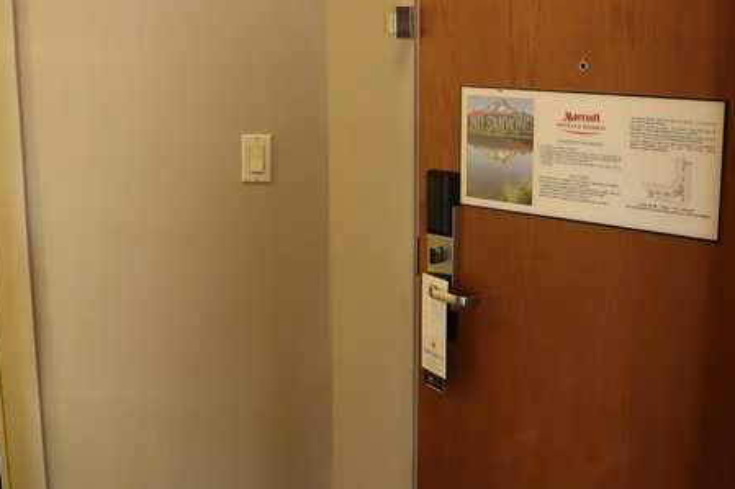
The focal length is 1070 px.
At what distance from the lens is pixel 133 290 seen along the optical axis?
2718 mm

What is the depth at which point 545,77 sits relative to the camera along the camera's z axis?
2.24 m

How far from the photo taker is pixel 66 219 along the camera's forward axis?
2677 millimetres

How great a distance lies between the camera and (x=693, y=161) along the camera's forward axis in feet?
6.85

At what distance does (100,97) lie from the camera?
262cm

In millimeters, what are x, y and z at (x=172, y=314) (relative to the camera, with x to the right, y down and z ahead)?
(-504, 182, 2731)

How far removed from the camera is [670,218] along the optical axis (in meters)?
2.13

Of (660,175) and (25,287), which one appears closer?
(660,175)

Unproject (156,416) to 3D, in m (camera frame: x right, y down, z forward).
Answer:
(-0.56, 0.45, 2.78)

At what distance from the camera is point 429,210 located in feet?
8.03

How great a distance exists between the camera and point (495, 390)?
8.00 ft

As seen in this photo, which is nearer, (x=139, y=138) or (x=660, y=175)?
(x=660, y=175)

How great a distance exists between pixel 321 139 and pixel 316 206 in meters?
0.17

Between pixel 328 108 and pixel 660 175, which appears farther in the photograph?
pixel 328 108

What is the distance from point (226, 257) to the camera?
270cm

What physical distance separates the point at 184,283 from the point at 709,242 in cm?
127

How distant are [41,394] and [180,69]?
0.94m

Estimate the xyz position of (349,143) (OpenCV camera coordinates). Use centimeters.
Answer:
(-5, -24, 259)

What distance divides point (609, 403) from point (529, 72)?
70 cm

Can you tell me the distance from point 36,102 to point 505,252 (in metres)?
1.21

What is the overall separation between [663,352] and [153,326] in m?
1.26
